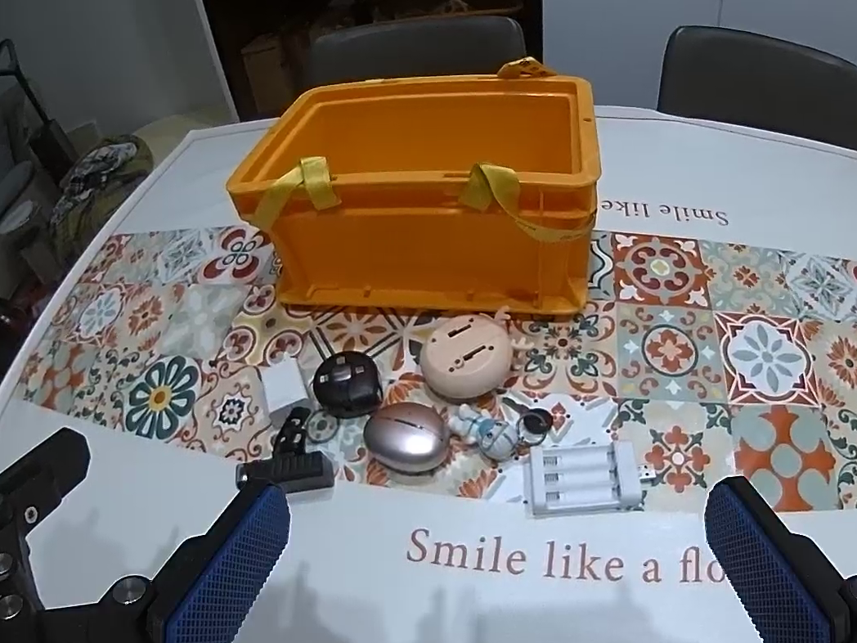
To set a cup down right next to the black bar light, which side of the image should it go on, right or left?
left

To look directly at the white charger cube at (280, 386), should a person facing the camera head-on turn right or left?
right

If a gripper carried one of them right in front of its camera, which would leave more of the scene visible, the orange crate at (424, 233) or the black round gadget?
the black round gadget

To blur out the black bar light for privacy, which half of the image should I blur, right or left?
left

